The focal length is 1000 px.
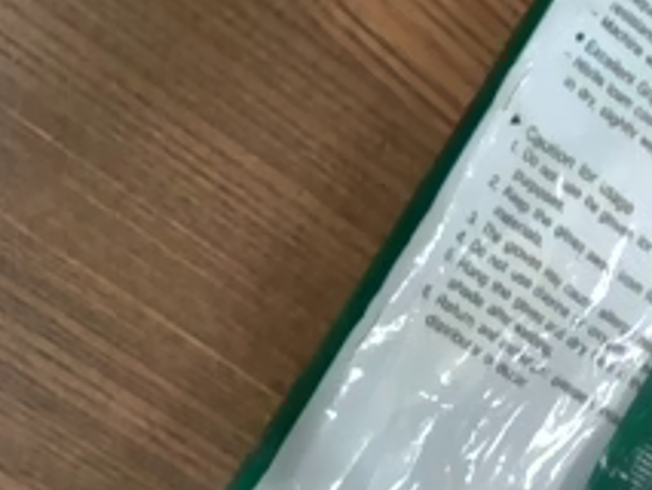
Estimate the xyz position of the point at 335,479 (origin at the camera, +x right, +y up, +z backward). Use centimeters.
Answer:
(0.2, -3.7, -15.9)

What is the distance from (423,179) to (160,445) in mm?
64

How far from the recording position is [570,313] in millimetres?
168

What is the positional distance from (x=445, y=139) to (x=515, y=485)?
0.062 meters

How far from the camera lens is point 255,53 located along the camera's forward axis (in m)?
0.174

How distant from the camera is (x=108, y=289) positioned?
6.77 inches

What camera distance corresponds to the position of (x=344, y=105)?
0.576ft

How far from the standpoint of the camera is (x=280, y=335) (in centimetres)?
17.5

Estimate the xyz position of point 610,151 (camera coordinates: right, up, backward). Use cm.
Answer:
(4.9, 1.6, -16.7)

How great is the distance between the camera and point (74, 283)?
0.171m

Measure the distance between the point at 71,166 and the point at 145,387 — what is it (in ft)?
0.129

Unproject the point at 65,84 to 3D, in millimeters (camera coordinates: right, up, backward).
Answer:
(-43, 27, -170)

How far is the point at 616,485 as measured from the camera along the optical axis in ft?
0.556

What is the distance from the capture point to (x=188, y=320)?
17.3 cm

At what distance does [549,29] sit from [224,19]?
56 millimetres

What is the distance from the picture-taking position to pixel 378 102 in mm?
176

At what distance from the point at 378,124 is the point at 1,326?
2.84 inches
